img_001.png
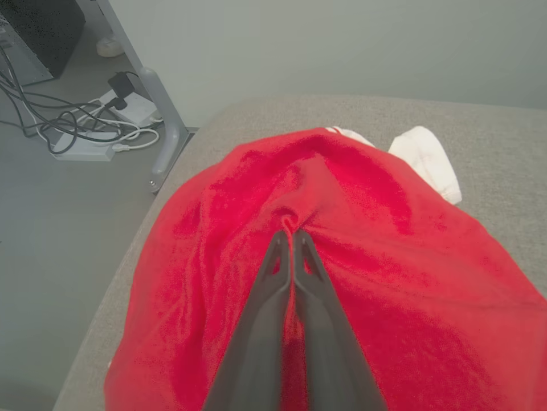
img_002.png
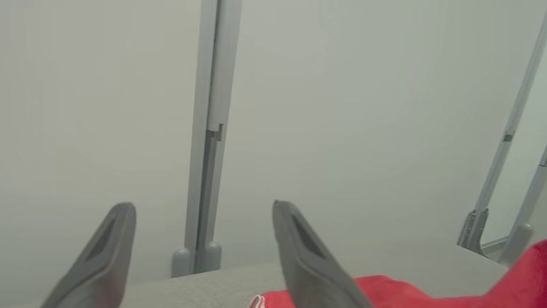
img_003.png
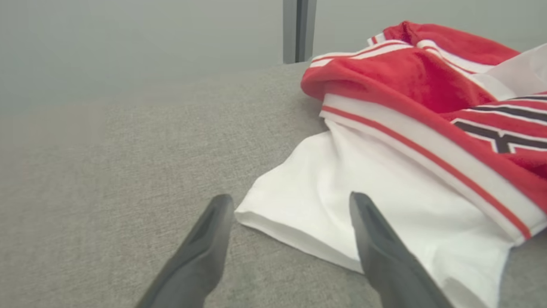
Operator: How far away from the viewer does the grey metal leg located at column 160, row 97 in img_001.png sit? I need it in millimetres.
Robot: 629
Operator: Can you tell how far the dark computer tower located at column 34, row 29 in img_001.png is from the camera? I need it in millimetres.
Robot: 1055
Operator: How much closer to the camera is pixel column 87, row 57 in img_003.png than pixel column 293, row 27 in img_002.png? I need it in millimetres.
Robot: 176
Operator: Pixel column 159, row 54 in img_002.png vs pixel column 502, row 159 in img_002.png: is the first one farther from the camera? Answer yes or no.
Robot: no
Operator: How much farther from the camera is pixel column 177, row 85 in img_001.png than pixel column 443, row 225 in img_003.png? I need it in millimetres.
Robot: 458
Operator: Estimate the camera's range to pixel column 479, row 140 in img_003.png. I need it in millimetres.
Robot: 144
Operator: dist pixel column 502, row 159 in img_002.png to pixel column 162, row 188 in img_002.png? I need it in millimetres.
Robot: 998
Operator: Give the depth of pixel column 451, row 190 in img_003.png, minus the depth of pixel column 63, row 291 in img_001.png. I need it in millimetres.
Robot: -523
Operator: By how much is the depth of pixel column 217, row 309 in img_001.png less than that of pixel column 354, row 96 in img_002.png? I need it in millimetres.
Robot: 649
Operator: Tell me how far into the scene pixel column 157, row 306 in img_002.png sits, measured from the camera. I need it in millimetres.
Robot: 336
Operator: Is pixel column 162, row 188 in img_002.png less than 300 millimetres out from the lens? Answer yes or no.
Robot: no
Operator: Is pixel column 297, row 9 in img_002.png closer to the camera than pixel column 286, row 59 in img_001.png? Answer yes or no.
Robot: no
